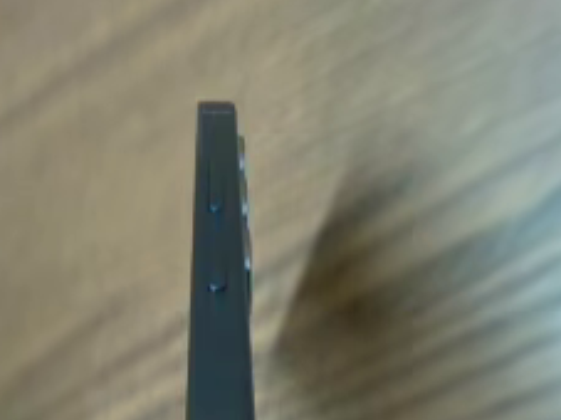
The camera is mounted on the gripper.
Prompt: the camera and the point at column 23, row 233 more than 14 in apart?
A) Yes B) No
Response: B) No

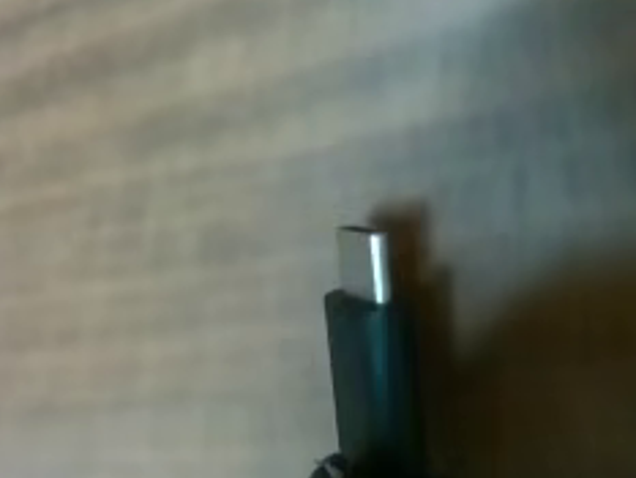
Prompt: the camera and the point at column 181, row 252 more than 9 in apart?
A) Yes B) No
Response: B) No

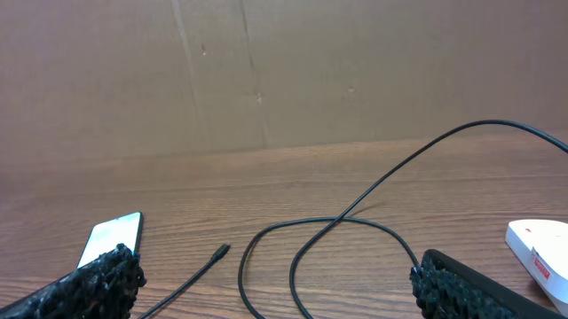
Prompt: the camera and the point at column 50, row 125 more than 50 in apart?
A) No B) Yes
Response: A) No

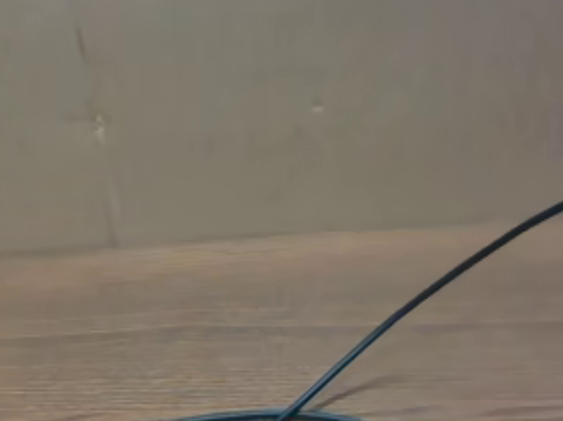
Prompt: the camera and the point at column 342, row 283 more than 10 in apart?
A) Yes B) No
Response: A) Yes

